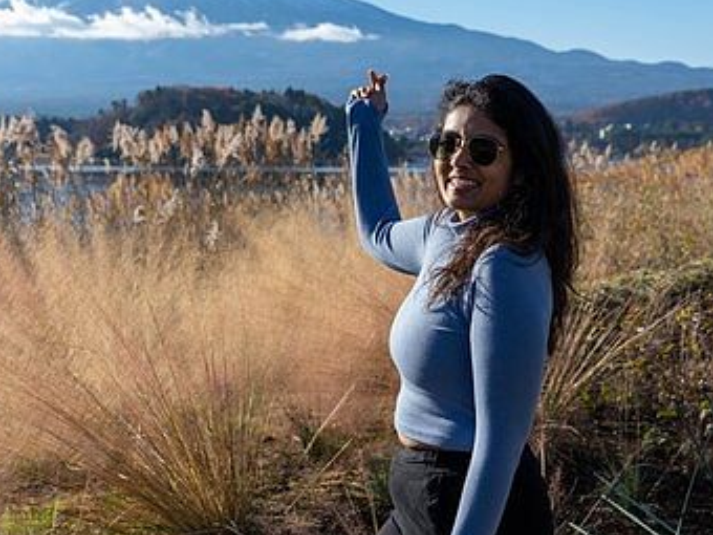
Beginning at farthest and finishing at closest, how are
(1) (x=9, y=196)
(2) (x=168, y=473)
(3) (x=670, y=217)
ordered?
(3) (x=670, y=217), (1) (x=9, y=196), (2) (x=168, y=473)

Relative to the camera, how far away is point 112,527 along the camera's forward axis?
4827mm

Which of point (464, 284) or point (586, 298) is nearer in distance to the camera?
point (464, 284)

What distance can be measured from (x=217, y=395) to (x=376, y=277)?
2.37m

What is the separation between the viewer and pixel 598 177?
661 inches

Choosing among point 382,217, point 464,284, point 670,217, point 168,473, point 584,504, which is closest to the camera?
point 464,284

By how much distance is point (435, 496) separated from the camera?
2.67 meters

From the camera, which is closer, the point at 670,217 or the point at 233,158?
the point at 233,158

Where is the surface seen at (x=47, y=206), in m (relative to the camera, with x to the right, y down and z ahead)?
(-2.47, -0.49, 10.68)

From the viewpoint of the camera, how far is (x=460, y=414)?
2.67 metres

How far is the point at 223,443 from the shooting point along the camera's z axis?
4891 mm

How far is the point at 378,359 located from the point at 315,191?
5587 millimetres

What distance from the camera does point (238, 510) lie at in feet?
16.0

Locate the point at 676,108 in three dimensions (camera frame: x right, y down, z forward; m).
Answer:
(18.05, -8.98, 74.24)

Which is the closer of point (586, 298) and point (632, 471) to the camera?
point (632, 471)

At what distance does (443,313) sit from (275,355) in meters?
3.67

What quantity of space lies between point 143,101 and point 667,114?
50586 mm

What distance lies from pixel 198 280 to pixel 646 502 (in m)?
3.54

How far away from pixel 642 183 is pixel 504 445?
14.9 m

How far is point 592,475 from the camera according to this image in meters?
6.00

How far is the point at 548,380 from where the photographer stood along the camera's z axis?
6160 mm

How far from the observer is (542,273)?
2602 mm

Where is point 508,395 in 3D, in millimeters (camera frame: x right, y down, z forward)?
(283, 237, 2480)
